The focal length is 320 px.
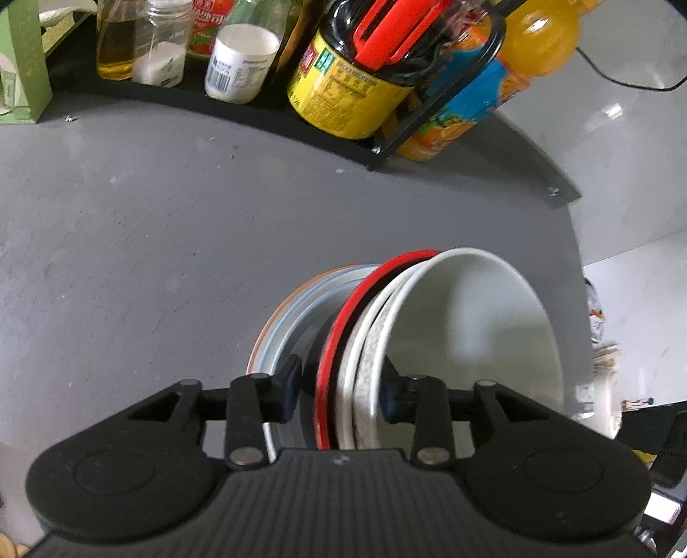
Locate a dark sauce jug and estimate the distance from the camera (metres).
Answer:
(348,95), 0.226 metres

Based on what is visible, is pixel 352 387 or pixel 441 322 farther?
pixel 441 322

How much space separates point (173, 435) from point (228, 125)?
0.272 m

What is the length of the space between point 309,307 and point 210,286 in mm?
77

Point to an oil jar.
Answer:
(114, 47)

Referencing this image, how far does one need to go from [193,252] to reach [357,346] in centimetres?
15.8

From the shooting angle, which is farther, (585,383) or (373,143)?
(585,383)

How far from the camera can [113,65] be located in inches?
7.13

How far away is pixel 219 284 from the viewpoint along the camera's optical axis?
0.730ft

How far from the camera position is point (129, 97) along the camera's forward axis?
206 mm

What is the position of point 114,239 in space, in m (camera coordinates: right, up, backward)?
(-0.164, 0.036, -0.190)

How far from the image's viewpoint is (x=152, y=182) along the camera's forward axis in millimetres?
211

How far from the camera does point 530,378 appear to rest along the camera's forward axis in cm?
17.2

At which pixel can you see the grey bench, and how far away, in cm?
[150, 258], 20.2 cm

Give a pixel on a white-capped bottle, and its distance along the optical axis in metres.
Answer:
(241, 65), 0.205 metres

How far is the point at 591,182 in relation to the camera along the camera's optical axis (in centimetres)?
55.8

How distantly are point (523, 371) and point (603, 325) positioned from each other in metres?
1.026

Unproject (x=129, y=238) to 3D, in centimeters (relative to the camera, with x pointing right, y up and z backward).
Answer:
(-15.4, 3.7, -19.6)

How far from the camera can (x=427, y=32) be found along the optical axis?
7.18 inches

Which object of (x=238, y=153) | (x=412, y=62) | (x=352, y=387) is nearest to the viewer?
(x=352, y=387)

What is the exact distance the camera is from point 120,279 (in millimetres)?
188
